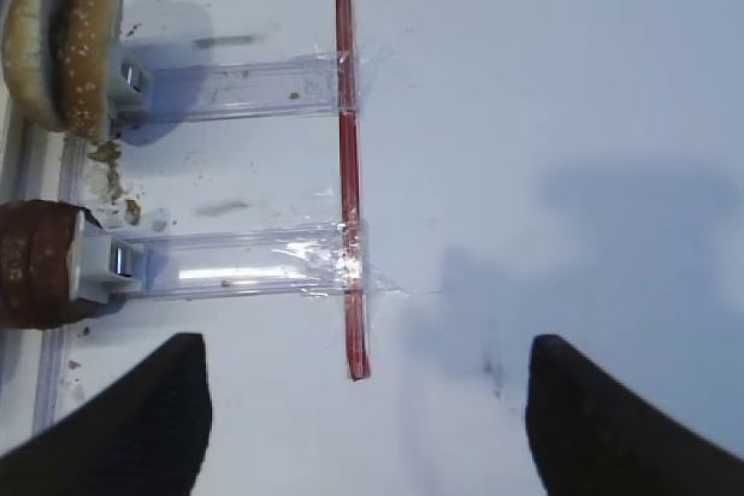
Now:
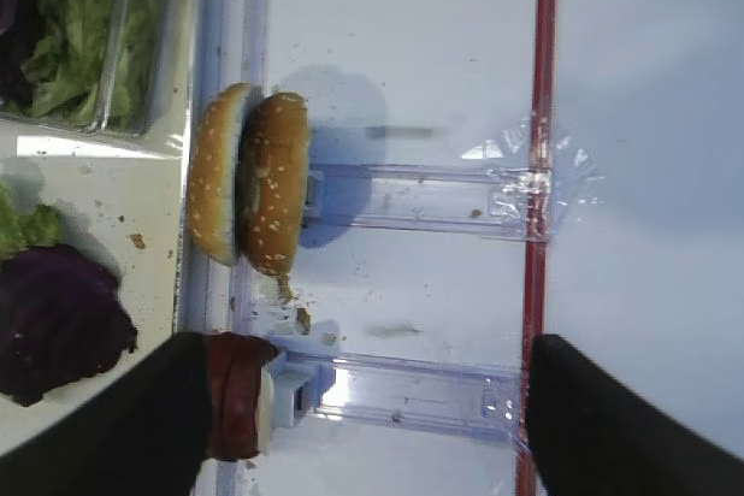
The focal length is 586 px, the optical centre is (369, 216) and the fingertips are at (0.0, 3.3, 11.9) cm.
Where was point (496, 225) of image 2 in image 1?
[312, 104]
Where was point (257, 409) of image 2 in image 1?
[69, 253]
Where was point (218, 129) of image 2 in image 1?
out of view
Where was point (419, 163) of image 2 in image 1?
[242, 62]
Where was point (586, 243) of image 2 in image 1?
[390, 110]
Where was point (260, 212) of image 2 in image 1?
[70, 41]
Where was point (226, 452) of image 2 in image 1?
[35, 301]
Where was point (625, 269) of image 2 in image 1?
[424, 127]
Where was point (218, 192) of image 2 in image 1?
[26, 11]
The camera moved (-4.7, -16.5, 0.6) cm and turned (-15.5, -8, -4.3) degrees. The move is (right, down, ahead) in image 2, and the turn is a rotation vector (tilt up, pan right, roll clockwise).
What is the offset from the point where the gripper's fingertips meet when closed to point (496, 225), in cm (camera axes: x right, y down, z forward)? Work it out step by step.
Same point in image 1: (312, 104)
Lens distortion: small
With the camera's turn undone = (312, 104) rotated by (15.5, 8, 4.3) degrees = (409, -75)
Shift in y = -75 − 225 = -300 px
Pixels from centre = -75 − 216 = -291 px
Depth = (focal length × move down − pixels from centre × move ahead) / shift = (586 × (-16.5) − (-291) × 0.6) / (-300) = (-9669 − (-174.6)) / (-300) = -9494.4 / (-300) = 31.6 cm
Right of the camera = (x − centre x) × depth / focal length = (496 − 369) × 31.6 / 586 = 6.8 cm
Down from the camera = (y − centre y) × depth / focal length = (225 − 216) × 31.6 / 586 = 0.5 cm
From the fingertips = (right, down, depth) − fingertips = (6.8, 0.5, 31.6) − (0.0, 3.3, 11.9) = (6.8, -2.8, 19.7) cm
Between the fingers? no
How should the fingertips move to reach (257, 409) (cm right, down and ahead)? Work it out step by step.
Same point in image 1: (69, 253)
Lens distortion: small
With the camera's turn undone = (69, 253) rotated by (15.5, 8, 4.3) degrees = (165, 76)
Shift in y = 76 − 409 = -333 px
Pixels from centre = 76 − 216 = -140 px
Depth = (focal length × move down − pixels from centre × move ahead) / shift = (586 × (-16.5) − (-140) × 0.6) / (-333) = (-9669 − (-84)) / (-333) = -9585 / (-333) = 28.8 cm
Right of the camera = (x − centre x) × depth / focal length = (257 − 369) × 28.8 / 586 = -5.5 cm
Down from the camera = (y − centre y) × depth / focal length = (409 − 216) × 28.8 / 586 = 9.5 cm
From the fingertips = (right, down, depth) − fingertips = (-5.5, 9.5, 28.8) − (0.0, 3.3, 11.9) = (-5.5, 6.2, 16.9) cm
Between the fingers? no
